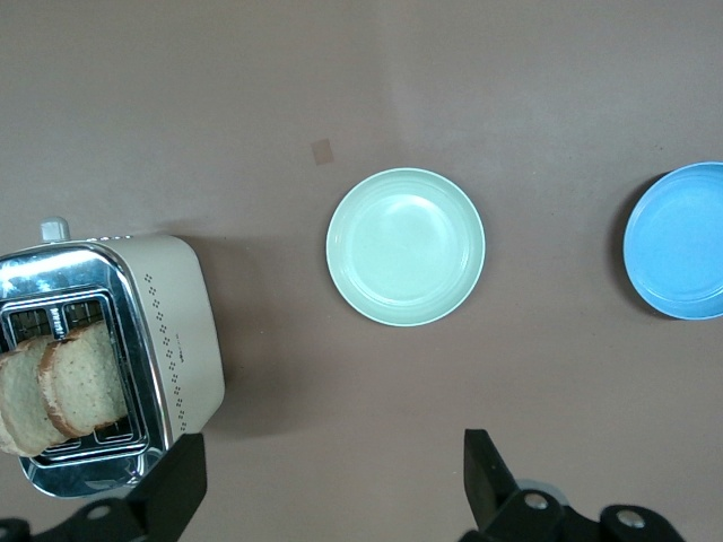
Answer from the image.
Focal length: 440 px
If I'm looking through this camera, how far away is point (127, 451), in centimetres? 42.4 centimetres
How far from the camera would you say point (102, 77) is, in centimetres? 54.8 centimetres
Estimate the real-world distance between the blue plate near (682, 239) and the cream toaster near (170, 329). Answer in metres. 0.630 metres
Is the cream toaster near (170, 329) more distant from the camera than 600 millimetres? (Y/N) N
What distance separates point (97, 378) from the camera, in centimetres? 41.5 centimetres
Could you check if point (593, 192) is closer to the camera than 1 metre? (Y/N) Y
